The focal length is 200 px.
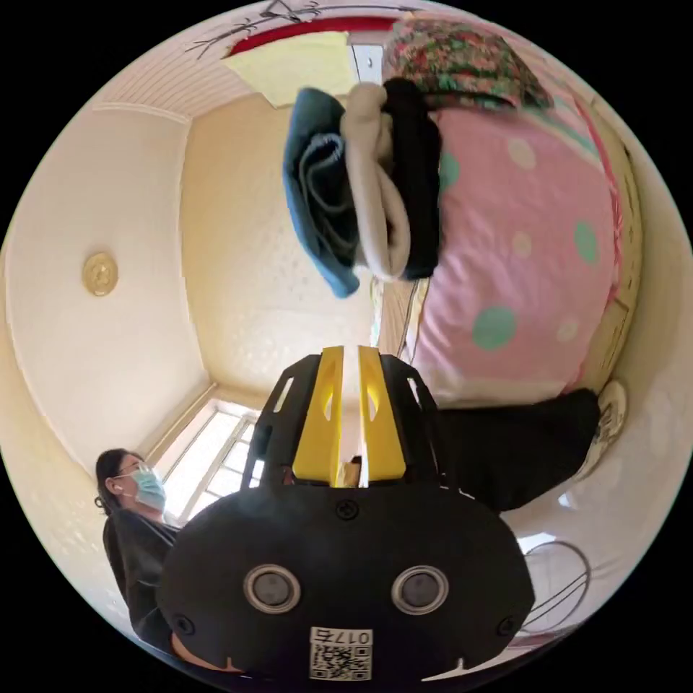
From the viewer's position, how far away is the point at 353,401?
8.221 feet
